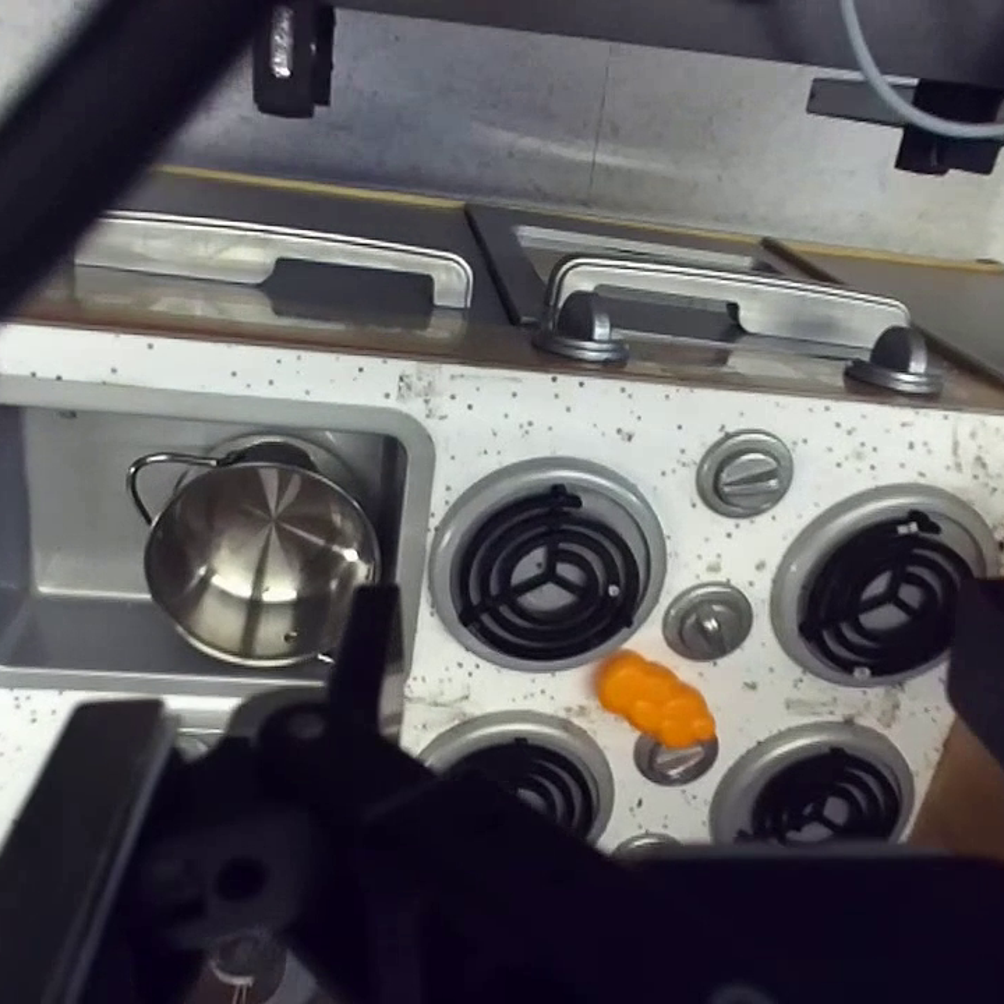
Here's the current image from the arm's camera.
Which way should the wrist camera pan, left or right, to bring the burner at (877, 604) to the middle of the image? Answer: right
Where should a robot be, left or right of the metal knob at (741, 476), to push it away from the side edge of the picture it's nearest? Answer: right
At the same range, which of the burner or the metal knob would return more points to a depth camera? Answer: the burner
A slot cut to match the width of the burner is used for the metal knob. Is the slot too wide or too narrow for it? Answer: too wide
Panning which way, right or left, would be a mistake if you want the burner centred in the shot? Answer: left
